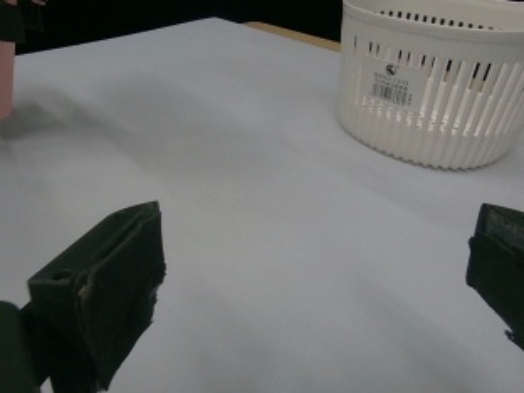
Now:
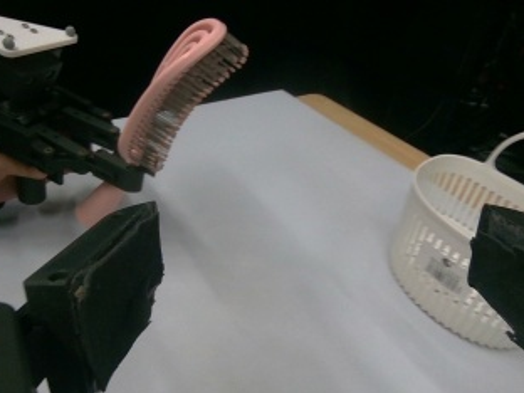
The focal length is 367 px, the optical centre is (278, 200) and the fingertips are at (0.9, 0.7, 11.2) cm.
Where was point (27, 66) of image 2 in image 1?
out of view
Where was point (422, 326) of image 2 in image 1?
[380, 165]
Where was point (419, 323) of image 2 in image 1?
[376, 163]
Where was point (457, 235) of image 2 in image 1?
[398, 26]
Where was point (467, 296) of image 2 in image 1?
[420, 104]
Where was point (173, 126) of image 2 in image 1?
out of view
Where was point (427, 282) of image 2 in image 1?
[376, 111]
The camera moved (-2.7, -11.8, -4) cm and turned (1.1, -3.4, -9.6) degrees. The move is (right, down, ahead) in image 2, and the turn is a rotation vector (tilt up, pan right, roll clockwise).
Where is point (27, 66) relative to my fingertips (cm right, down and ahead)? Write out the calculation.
Same point in image 1: out of view, so can't triangulate
Depth ≈ 26.2 cm
Right of the camera ≈ -18.1 cm
Down from the camera ≈ -9.7 cm
From the fingertips = (right, down, depth) - fingertips = (-18.1, -9.7, 26.2) - (0.9, 0.7, 11.2) = (-19.0, -10.4, 15.0) cm
Would closing now pinch that exact spot? no
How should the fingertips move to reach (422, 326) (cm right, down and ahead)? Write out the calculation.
Same point in image 1: (380, 165)
Lens distortion: small
Corrected for the turn = (380, 165) rotated by (-1.1, 3.4, 9.6) degrees = (408, 191)
Parallax in y = 191 - 326 = -135 px
Pixels from centre = 191 - 200 = -9 px
Depth = (focal length · move down - pixels from centre · move ahead) / parallax = (367 · (-11.8) - (-9) · (-4)) / (-135) = (-4330.6 - 36) / (-135) = -4366.6 / (-135) = 32.3 cm
Right of the camera = (x - centre x) · depth / focal length = (422 - 278) · 32.3 / 367 = 12.7 cm
Down from the camera = (y - centre y) · depth / focal length = (326 - 200) · 32.3 / 367 = 11.1 cm
From the fingertips = (right, down, depth) - fingertips = (12.7, 11.1, 32.3) - (0.9, 0.7, 11.2) = (11.8, 10.4, 21.1) cm
Would closing now pinch that exact spot? no
